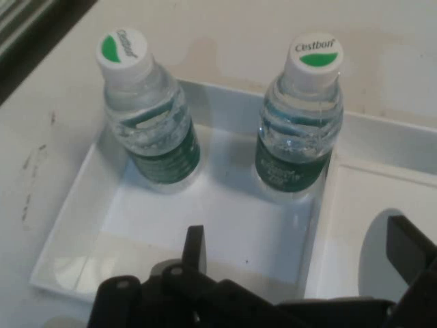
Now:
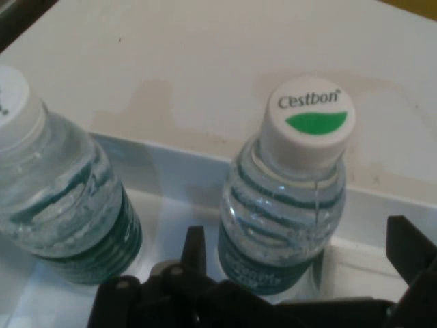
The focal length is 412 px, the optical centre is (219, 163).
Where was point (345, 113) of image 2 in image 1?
[336, 53]
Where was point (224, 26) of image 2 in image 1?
out of view
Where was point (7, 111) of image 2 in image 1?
[136, 56]
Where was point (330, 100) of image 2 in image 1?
[328, 46]
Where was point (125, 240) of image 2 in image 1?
[191, 151]
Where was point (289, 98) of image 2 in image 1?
[302, 45]
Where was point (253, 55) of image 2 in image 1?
[285, 10]
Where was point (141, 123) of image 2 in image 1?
[193, 70]
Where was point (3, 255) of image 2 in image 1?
[105, 163]
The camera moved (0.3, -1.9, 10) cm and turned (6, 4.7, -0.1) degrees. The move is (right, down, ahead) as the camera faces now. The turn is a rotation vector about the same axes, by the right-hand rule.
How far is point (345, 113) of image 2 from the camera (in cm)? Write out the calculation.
Match in image 1: (336, 53)
Lens distortion: small
Without the rotation = (336, 53) rotated by (-6, -4.7, 0.1) degrees = (298, 100)
Shift in x = 298 - 345 = -47 px
Pixels from centre = 298 - 219 = 79 px
Depth = (focal length * move right - pixels from centre * move ahead) / shift = (412 * 0.3 - 79 * 10) / (-47) = (123.6 - 790) / (-47) = -666.4 / (-47) = 14.2 cm
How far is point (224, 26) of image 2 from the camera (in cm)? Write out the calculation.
Match in image 1: out of view, so can't triangulate
Depth ~ 44.5 cm
